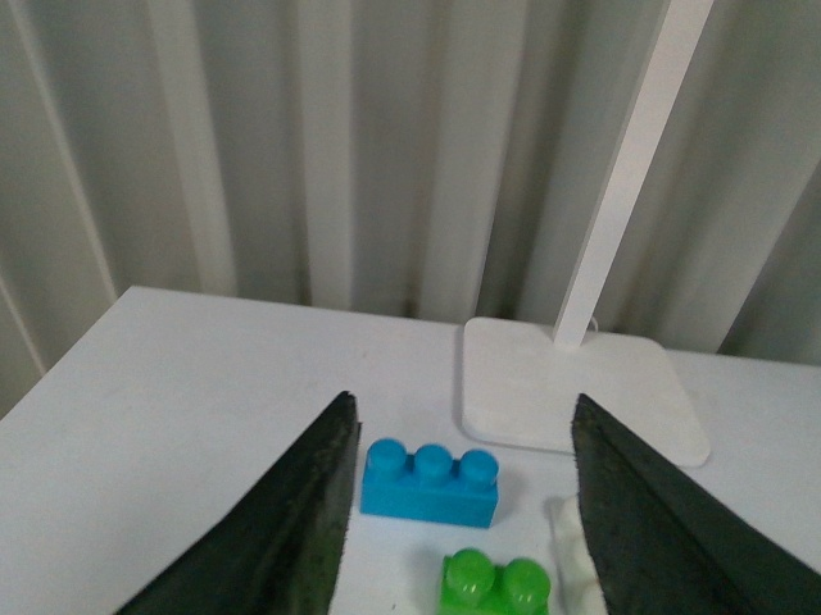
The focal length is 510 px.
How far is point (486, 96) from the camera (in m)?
0.51
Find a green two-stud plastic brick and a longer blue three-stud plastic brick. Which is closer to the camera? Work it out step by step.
Green two-stud plastic brick: pixel (477, 588), depth: about 28.5 cm
Longer blue three-stud plastic brick: pixel (426, 486), depth: about 35.3 cm
Comparison: 28.5 < 35.3
Closer to the camera: green two-stud plastic brick
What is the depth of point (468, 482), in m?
0.35
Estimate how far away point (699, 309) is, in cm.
59.7
